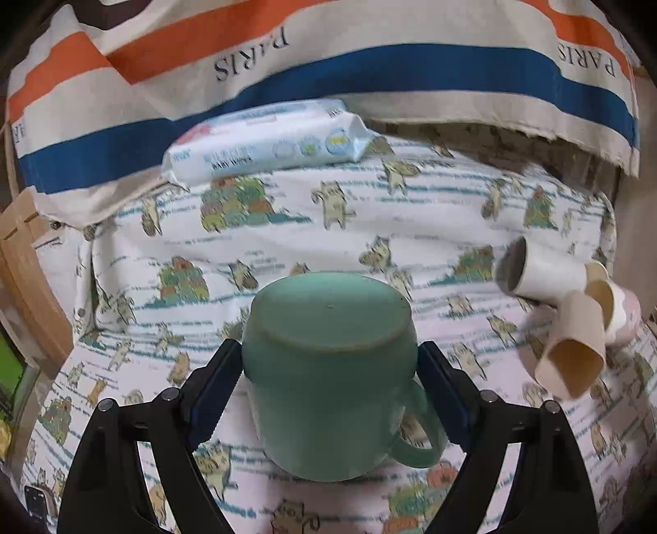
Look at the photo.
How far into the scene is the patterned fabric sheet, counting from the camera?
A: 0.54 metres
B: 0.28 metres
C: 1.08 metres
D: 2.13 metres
B
